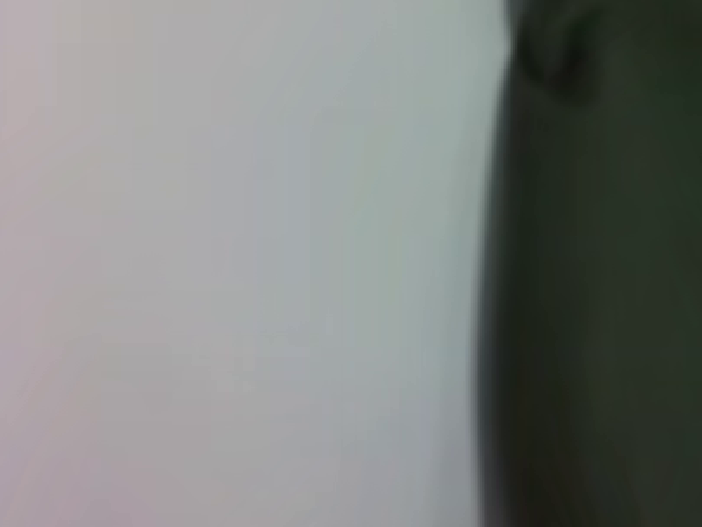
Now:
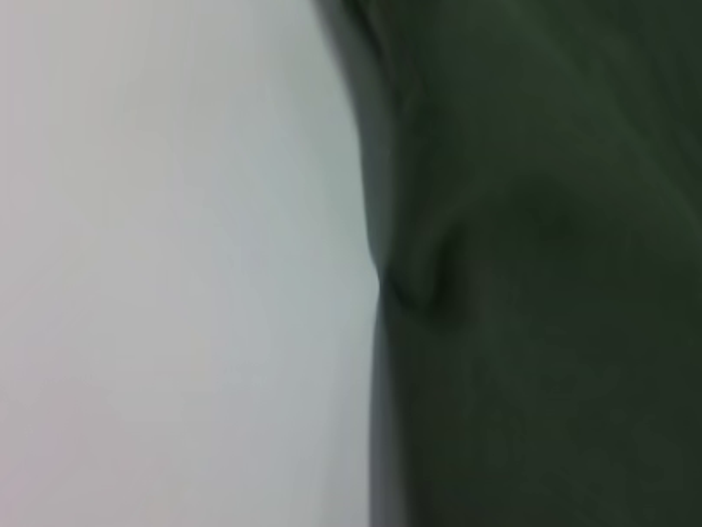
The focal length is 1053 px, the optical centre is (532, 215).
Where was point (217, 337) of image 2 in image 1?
[363, 56]
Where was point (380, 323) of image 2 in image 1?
[507, 85]
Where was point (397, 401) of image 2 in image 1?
[517, 161]
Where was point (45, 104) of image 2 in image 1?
out of view
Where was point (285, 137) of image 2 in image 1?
out of view
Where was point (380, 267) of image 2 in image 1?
[512, 34]
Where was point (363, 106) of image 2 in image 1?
out of view
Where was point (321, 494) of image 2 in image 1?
[442, 227]
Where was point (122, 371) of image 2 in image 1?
[276, 62]
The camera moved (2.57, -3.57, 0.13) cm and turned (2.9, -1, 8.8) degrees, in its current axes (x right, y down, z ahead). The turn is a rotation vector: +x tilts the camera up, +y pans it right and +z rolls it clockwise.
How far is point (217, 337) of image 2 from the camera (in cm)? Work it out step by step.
Match in image 1: (363, 56)
Lens distortion: small
With the camera's turn undone = (363, 56) rotated by (-2.9, 1, -8.8) degrees = (365, 136)
Disparity in y = 136 - 337 = -201 px
Pixels from centre = 136 - 215 = -79 px
Depth = (focal length * move down - pixels from centre * move ahead) / disparity = (1053 * (-3.57) - (-79) * 0.13) / (-201) = (-3759.21 - (-10.27)) / (-201) = -3748.94 / (-201) = 18.7 cm
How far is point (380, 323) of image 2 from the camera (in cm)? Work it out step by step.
Match in image 1: (507, 85)
Lens distortion: small
With the camera's turn undone = (507, 85) rotated by (-2.9, 1, -8.8) degrees = (510, 143)
Disparity in y = 143 - 323 = -180 px
Pixels from centre = 143 - 215 = -72 px
Depth = (focal length * move down - pixels from centre * move ahead) / disparity = (1053 * (-3.57) - (-72) * 0.13) / (-180) = (-3759.21 - (-9.36)) / (-180) = -3749.85 / (-180) = 20.8 cm
